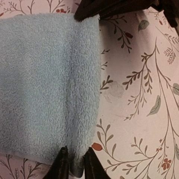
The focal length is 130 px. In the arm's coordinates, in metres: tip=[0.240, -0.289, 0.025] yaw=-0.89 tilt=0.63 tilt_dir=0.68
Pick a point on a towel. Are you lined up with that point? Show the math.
Towel: pixel (29, 78)
Where the gripper would land if it went straight down: (76, 151)
Gap right in the picture ≈ -0.047 m
Gap up in the picture ≈ 0.065 m
Picture right, in the arm's axes = (cos(yaw), sin(yaw)) = (cos(-0.89), sin(-0.89)) = (0.629, -0.777)
Picture up, in the arm's axes = (-sin(yaw), cos(yaw)) = (0.777, 0.629)
Move = gap right * picture right + gap up * picture up = -0.047 * (0.629, -0.777) + 0.065 * (0.777, 0.629) = (0.021, 0.077) m
Goal = tip + move = (0.240, -0.289) + (0.021, 0.077) = (0.261, -0.212) m
Length of the move = sqrt(0.021^2 + 0.077^2) = 0.080 m
Lined up (within 0.02 m)? 0.080 >= 0.02, so no
